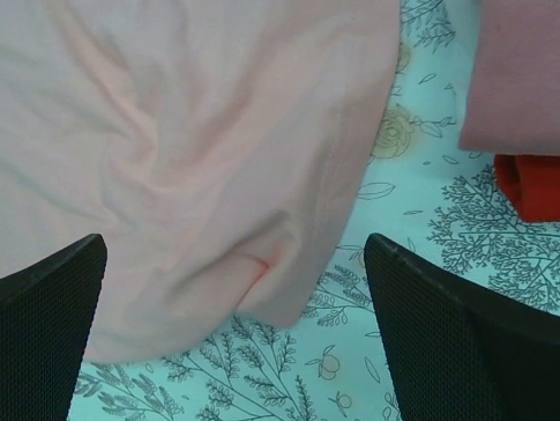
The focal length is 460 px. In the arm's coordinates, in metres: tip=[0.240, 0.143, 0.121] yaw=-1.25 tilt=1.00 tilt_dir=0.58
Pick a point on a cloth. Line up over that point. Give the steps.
Cloth: at (159, 76)
Going straight down, the gripper lands at: (310, 235)
Gap right in the picture ≈ -0.096 m
Gap up in the picture ≈ 0.099 m
Picture right, in the arm's axes = (cos(yaw), sin(yaw)) = (cos(-1.25), sin(-1.25)) = (0.315, -0.949)
Picture up, in the arm's axes = (-sin(yaw), cos(yaw)) = (0.949, 0.315)
Move = gap right × picture right + gap up × picture up = -0.096 × (0.315, -0.949) + 0.099 × (0.949, 0.315) = (0.064, 0.122) m
Target = tip + move = (0.240, 0.143) + (0.064, 0.122) = (0.304, 0.265) m
Length of the move = √(0.064² + 0.122²) = 0.138 m
Lined up before the move (within 0.02 m)? 0.138 ≥ 0.02, so no
